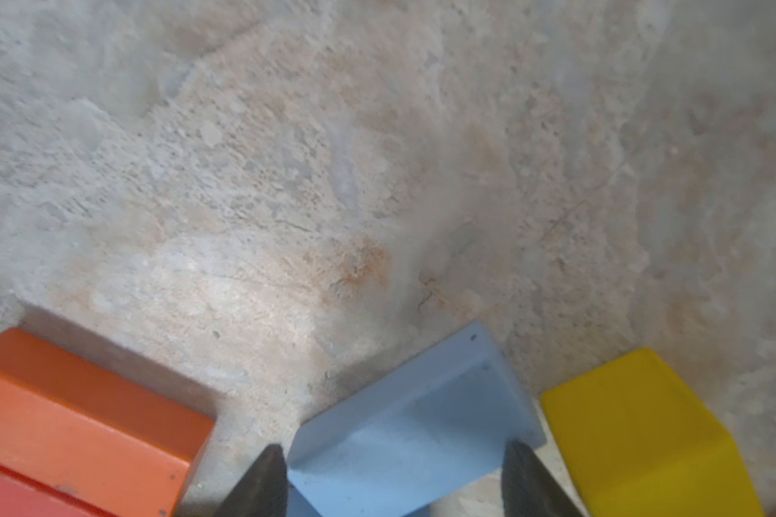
What would the small blue block at pixel x=413, y=438 measure tip to tip? Tell me briefly.

End to end, the small blue block at pixel x=413, y=438 spans about 62 mm.

